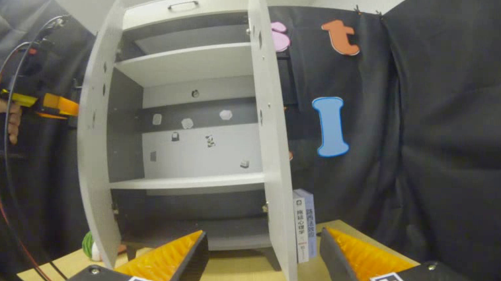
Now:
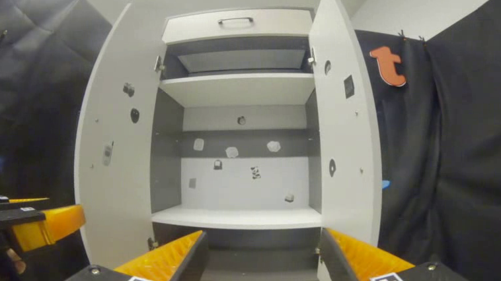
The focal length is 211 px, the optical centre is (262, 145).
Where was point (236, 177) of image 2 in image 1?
[192, 146]
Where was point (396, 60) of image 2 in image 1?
[349, 32]
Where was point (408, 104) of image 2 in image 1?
[362, 71]
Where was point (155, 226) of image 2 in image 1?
[113, 192]
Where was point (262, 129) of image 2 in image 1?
[214, 100]
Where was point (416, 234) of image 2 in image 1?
[386, 203]
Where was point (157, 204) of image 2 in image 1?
[117, 174]
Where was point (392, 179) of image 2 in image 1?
[351, 144]
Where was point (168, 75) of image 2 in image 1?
[125, 58]
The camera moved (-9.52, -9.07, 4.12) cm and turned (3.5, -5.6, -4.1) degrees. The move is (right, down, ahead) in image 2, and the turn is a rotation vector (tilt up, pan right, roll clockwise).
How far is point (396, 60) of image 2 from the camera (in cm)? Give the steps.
Match in image 1: (349, 32)
Lens distortion: too large to triangulate
Depth ≈ 84.4 cm
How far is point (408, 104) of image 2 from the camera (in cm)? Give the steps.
Match in image 1: (362, 71)
Lens distortion: too large to triangulate
Depth ≈ 82.3 cm
